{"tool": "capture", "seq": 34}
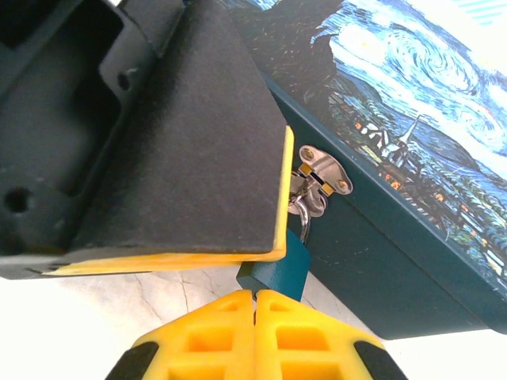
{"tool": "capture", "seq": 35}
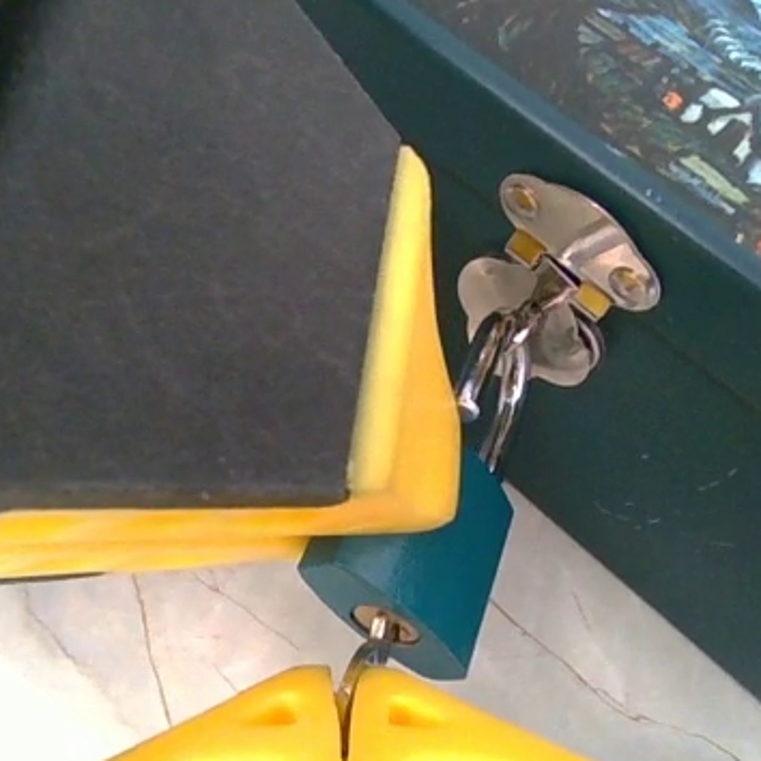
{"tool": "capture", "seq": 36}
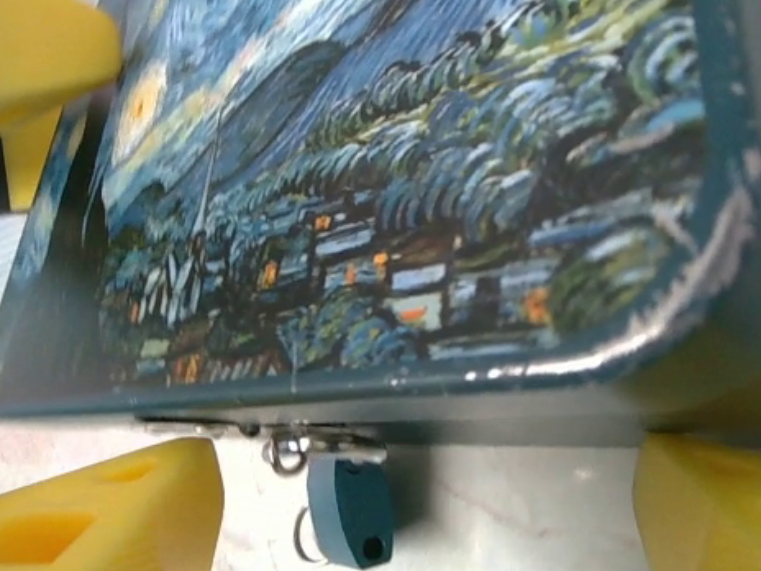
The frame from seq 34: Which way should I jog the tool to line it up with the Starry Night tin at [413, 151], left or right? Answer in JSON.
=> {"estimate": "right"}
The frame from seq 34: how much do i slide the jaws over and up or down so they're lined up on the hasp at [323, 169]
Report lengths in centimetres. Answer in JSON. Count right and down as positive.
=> {"right_cm": 2.3, "down_cm": -3.3}
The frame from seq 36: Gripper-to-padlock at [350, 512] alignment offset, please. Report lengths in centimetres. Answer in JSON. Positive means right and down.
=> {"right_cm": -1.5, "down_cm": 3.5}
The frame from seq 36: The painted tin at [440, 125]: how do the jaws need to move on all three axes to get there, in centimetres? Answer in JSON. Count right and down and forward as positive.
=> {"right_cm": 0.1, "down_cm": -5.3, "forward_cm": -0.5}
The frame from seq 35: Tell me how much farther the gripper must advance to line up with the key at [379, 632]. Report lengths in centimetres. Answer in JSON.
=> {"estimate_cm": 0.6}
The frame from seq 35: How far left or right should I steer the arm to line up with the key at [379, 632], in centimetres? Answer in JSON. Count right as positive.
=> {"right_cm": 0.4}
